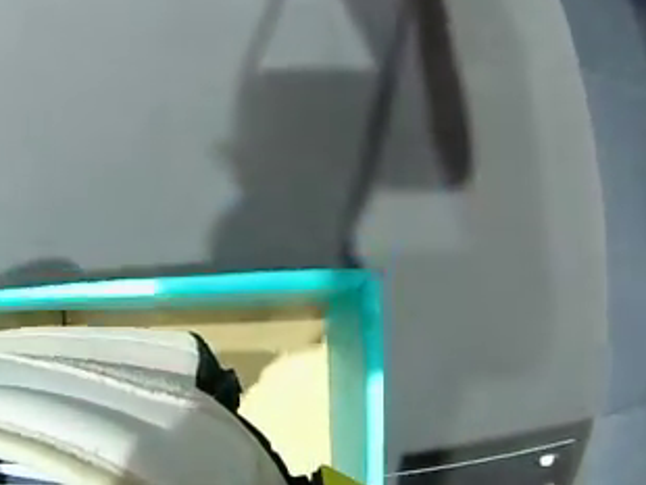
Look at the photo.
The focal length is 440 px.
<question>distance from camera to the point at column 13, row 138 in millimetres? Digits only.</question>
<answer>318</answer>
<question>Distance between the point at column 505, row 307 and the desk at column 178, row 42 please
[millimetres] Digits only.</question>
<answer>364</answer>
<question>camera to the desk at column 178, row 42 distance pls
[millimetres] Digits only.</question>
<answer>342</answer>
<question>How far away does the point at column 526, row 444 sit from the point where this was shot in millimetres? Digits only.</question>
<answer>357</answer>
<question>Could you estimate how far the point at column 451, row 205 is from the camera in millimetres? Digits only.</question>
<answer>360</answer>
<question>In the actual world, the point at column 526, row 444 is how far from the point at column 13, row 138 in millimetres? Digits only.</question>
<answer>554</answer>
